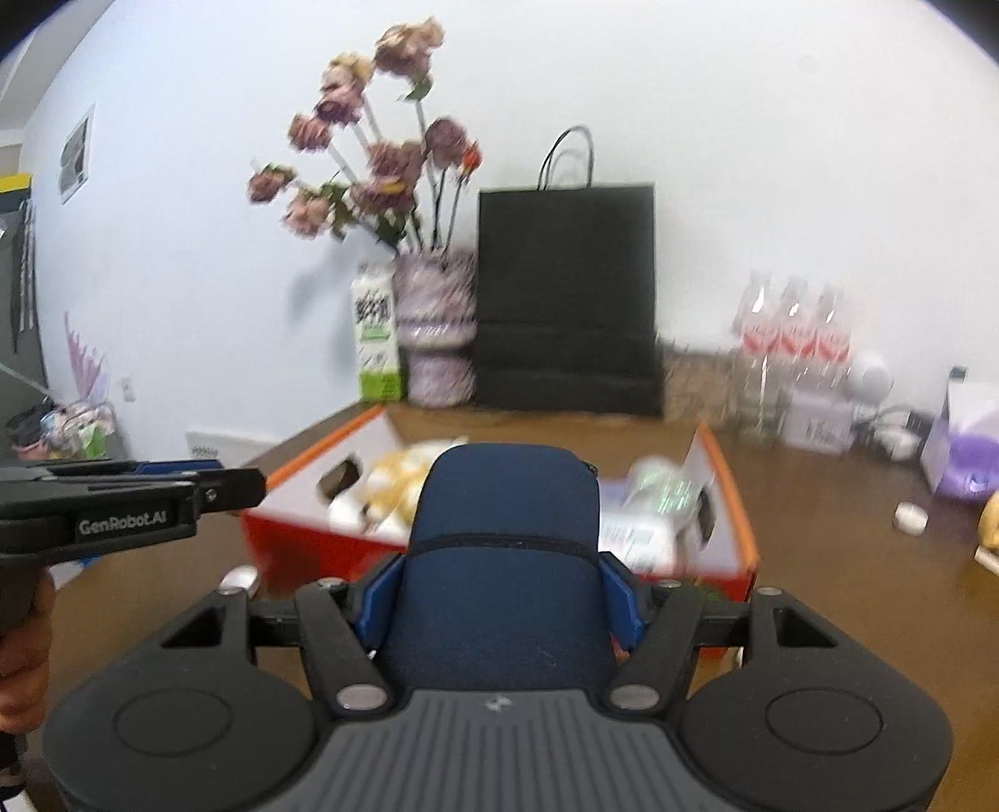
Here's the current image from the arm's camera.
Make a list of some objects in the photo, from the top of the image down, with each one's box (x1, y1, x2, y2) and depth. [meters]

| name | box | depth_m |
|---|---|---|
| dried pink flower | [322, 52, 374, 91] | 0.448 |
| dried pink flower | [315, 85, 363, 125] | 0.436 |
| dried pink flower | [288, 114, 331, 152] | 0.517 |
| dried pink flower | [425, 117, 468, 169] | 0.493 |
| dried pink flower | [368, 141, 424, 187] | 0.500 |
| dried pink flower | [248, 166, 296, 203] | 0.572 |
| dried pink flower | [350, 179, 416, 215] | 0.526 |
| dried pink flower | [283, 189, 331, 239] | 0.548 |
| clear plastic bottle | [732, 271, 773, 338] | 0.572 |
| clear plastic bottle | [776, 277, 816, 398] | 0.559 |
| clear plastic bottle | [734, 279, 780, 442] | 0.549 |
| clear plastic bottle | [809, 285, 852, 390] | 0.538 |
| yellow white plush toy | [329, 438, 467, 542] | 0.366 |

